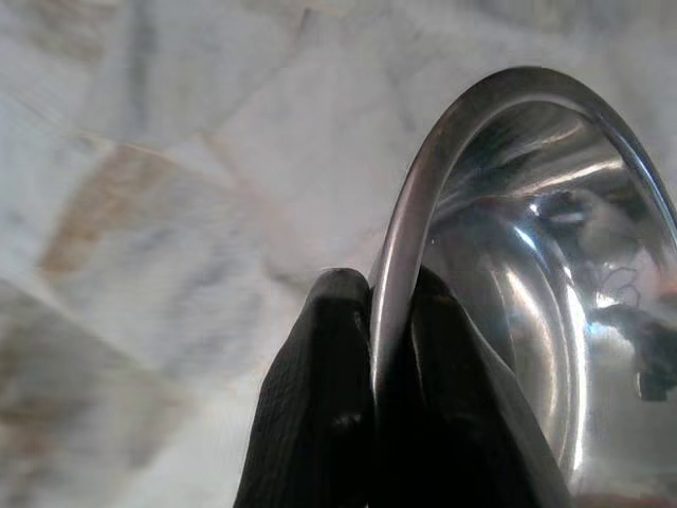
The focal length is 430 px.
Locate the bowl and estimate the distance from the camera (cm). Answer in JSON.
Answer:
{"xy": [528, 265], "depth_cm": 16.9}

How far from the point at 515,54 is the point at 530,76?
2.578 ft

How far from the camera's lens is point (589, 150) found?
145 mm

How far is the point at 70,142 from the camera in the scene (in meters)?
0.824

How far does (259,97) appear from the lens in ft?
2.615

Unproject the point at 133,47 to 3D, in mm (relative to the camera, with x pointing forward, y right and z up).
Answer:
(832, -409, 414)

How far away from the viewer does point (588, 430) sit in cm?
16.8

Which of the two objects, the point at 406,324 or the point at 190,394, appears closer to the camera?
the point at 406,324

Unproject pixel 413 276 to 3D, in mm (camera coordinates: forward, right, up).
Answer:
(72, 12, -3)

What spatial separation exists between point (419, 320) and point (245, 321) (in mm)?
700

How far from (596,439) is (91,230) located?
2.838 ft

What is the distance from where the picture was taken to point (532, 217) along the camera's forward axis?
0.540ft

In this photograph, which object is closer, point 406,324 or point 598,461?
point 406,324

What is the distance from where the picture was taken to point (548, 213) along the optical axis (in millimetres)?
164

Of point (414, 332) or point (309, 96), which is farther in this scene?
point (309, 96)

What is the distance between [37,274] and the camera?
81.7 cm

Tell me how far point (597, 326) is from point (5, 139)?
105.4cm

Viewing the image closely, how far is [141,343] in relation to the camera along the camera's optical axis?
0.791 metres
